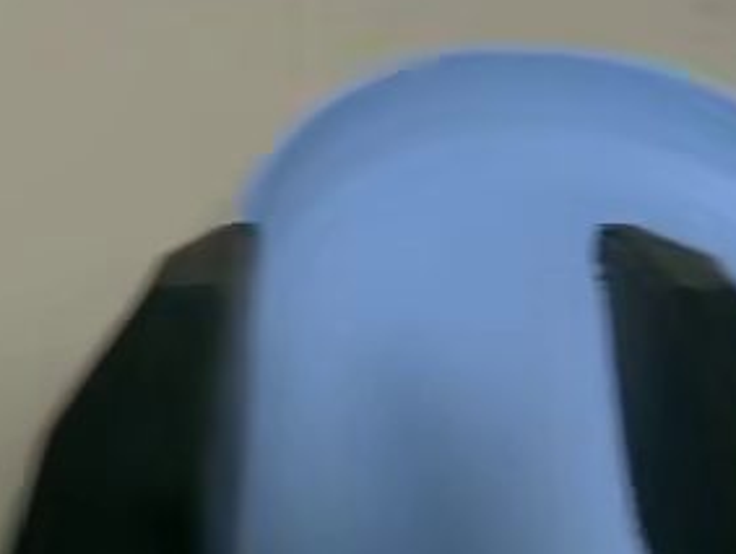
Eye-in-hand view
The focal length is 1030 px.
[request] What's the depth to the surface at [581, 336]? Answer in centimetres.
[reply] 22.7 centimeters
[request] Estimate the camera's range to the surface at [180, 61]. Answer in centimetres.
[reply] 25.3 centimeters
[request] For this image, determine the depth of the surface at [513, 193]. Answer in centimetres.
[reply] 23.7 centimeters
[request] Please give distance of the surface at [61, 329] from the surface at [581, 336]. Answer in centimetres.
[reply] 11.1 centimeters
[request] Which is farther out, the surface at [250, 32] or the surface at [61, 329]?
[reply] The surface at [250, 32]
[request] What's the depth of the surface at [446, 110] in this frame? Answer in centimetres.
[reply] 23.4 centimeters
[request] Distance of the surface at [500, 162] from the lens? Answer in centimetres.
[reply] 23.8 centimeters
